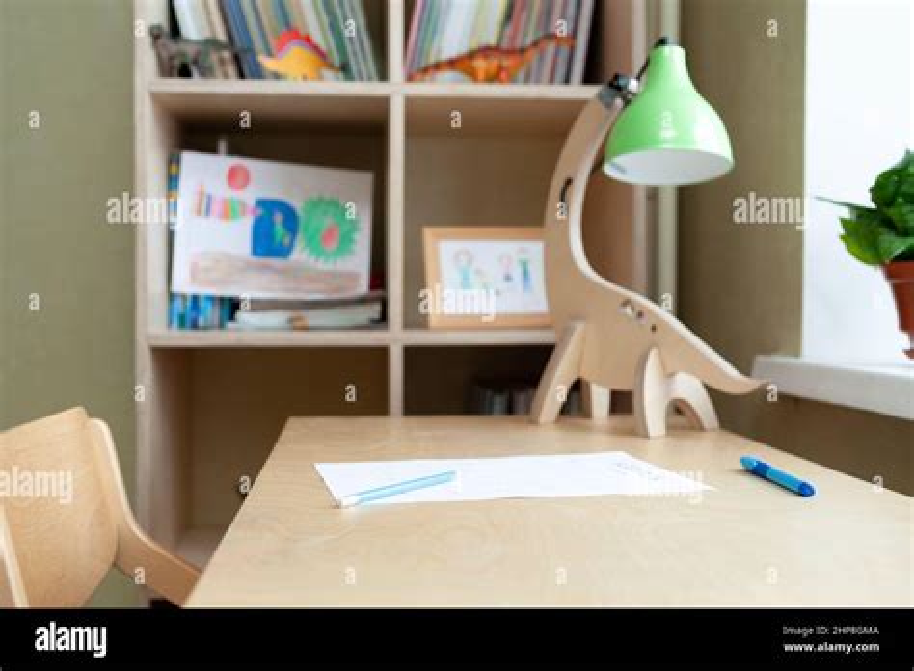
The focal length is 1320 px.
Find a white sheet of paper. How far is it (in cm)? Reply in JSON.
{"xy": [508, 479], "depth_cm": 120.6}
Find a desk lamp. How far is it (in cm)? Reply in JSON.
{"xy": [610, 309], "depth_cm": 154.2}
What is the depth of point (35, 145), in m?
2.025
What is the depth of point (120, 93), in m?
2.027
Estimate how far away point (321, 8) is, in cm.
182.4
